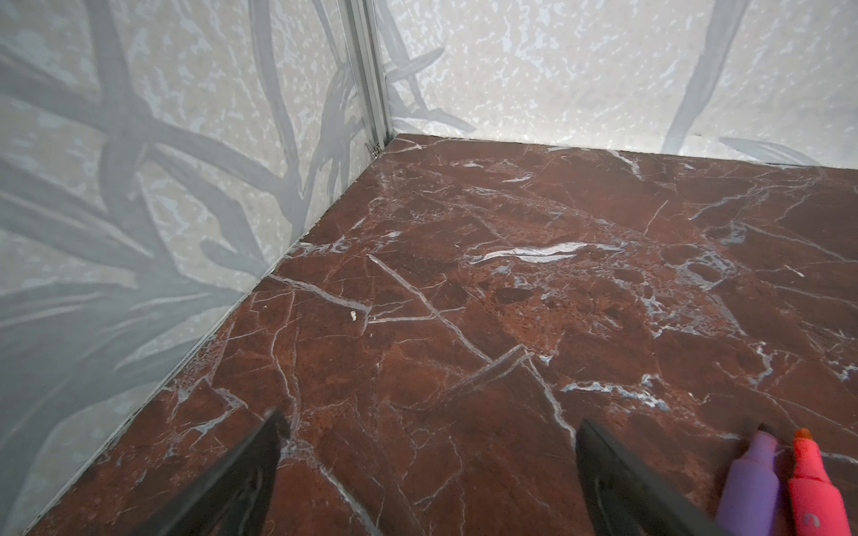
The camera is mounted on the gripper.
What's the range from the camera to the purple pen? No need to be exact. Roughly 128 mm.
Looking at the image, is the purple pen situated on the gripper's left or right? Right.
